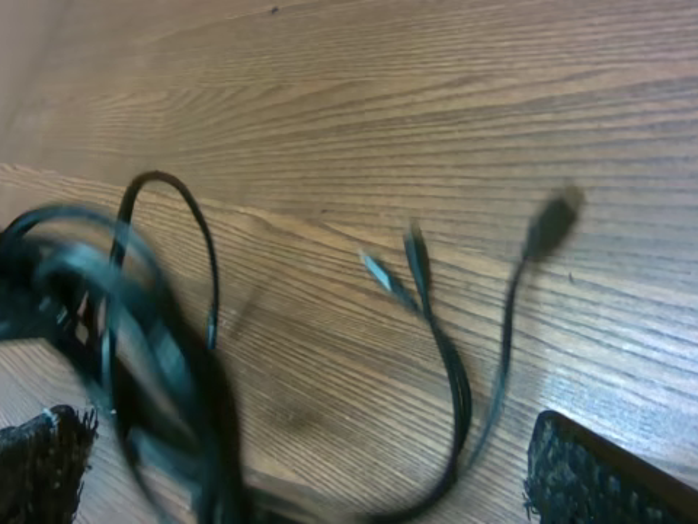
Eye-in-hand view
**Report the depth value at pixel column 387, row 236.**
312 millimeters.

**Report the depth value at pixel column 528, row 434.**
235 millimeters.

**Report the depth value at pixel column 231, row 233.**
391 millimeters.

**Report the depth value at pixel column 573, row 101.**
279 millimeters.

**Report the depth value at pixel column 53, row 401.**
448 millimeters.

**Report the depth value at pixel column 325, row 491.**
277 millimeters.

